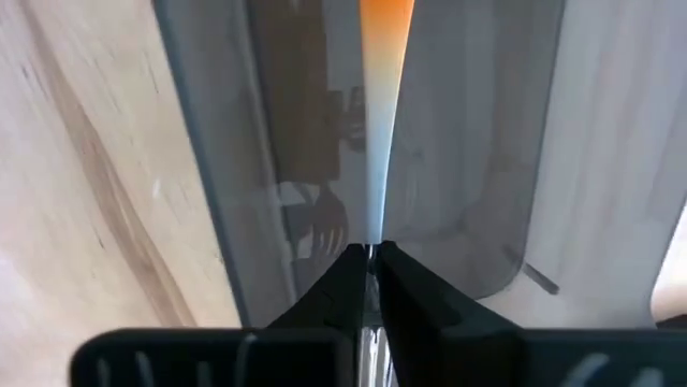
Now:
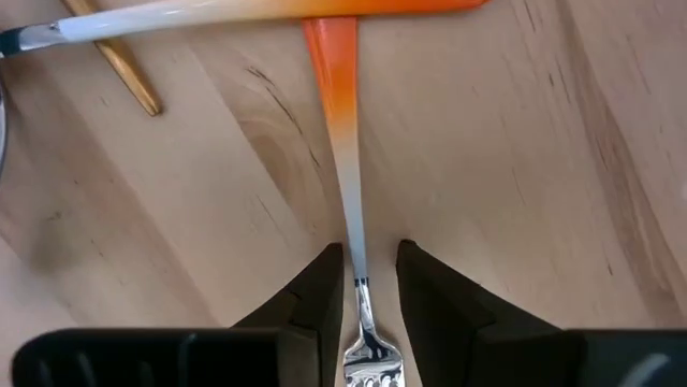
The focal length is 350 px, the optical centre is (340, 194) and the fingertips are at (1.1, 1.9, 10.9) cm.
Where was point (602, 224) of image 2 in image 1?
[91, 205]
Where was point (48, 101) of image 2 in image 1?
out of view
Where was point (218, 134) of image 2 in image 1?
out of view
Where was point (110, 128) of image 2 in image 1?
out of view
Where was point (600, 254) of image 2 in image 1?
[91, 229]
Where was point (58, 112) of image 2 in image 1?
out of view
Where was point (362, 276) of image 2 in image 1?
out of view
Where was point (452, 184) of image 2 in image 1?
out of view
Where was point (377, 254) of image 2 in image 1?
out of view
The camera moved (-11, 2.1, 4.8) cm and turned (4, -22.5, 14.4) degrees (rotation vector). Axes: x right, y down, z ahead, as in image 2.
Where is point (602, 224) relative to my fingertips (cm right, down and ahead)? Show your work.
In image 1: (91, 205)
Lens distortion: small
Corrected for the turn = (91, 205) rotated by (-4, 22.5, -14.4) degrees = (268, 262)
Disparity in x = 268 − 602 = -334 px
Pixels from centre = 268 − 340 = -72 px
Depth = (focal length × move right − pixels from centre × move ahead) ÷ disparity = (350 × (-11) − (-72) × 4.8) ÷ (-334) = (-3850 − (-345.6)) ÷ (-334) = -3504.4 ÷ (-334) = 10.5 cm
Right of the camera = (x − centre x) × depth ÷ focal length = (602 − 340) × 10.5 ÷ 350 = 7.9 cm
Down from the camera = (y − centre y) × depth ÷ focal length = (224 − 194) × 10.5 ÷ 350 = 0.9 cm
Offset = (right, down, depth) − fingertips = (7.9, 0.9, 10.5) − (1.1, 1.9, 10.9) = (6.8, -1.0, -0.4) cm
Between the fingers? no
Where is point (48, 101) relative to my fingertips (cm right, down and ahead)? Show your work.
In image 1: out of view, so can't triangulate
Depth by eye ≈ 10.1 cm
Right of the camera = (x − centre x) × depth ÷ focal length = (48 − 340) × 10.1 ÷ 350 = -8.4 cm
Down from the camera = (y − centre y) × depth ÷ focal length = (101 − 194) × 10.1 ÷ 350 = -2.7 cm
Offset = (right, down, depth) − fingertips = (-8.4, -2.7, 10.1) − (1.1, 1.9, 10.9) = (-9.5, -4.6, -0.8) cm
Between the fingers? no
